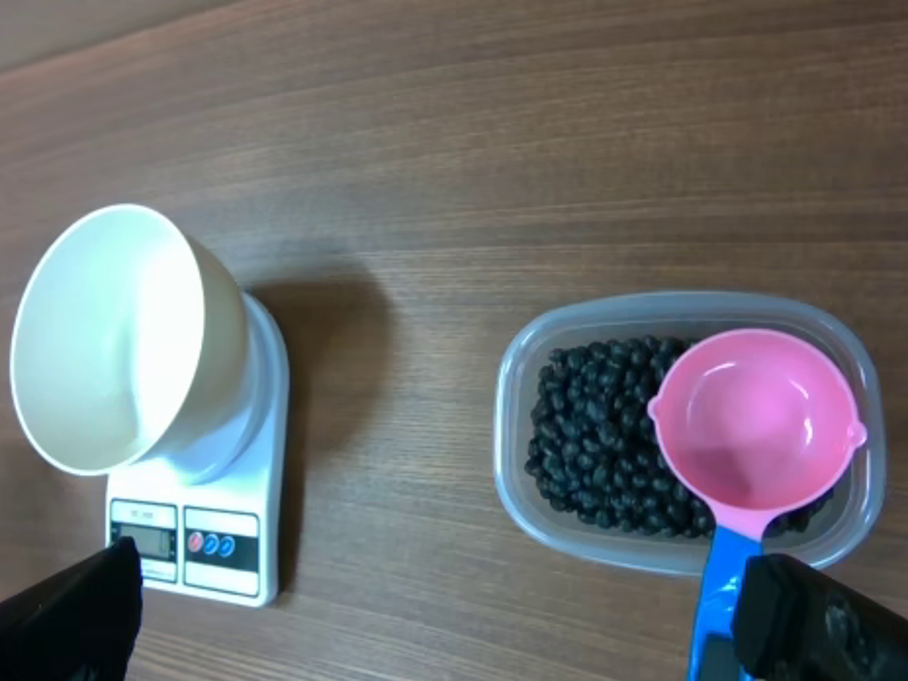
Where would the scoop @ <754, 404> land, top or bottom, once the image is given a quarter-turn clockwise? Bottom
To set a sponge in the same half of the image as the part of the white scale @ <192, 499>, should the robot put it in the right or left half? Left
